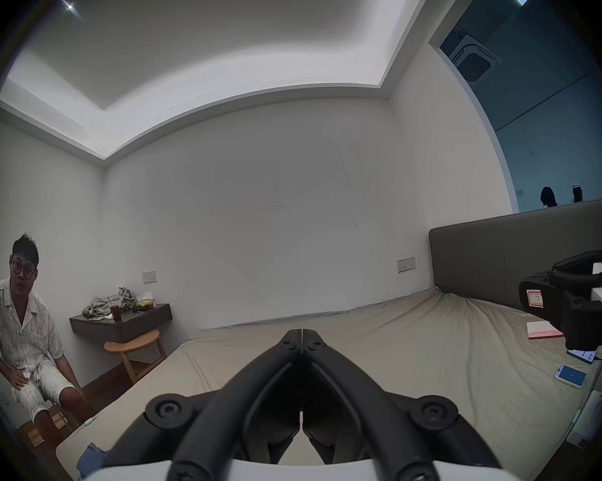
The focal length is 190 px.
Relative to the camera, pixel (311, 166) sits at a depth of 1.46 m.
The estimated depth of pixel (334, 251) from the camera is 1.42 m.
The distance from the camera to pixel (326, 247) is 1.42 m.
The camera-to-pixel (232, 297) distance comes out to 1.39 m.
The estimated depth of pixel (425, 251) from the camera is 1.44 m.
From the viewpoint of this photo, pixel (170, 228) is 1.41 m away.
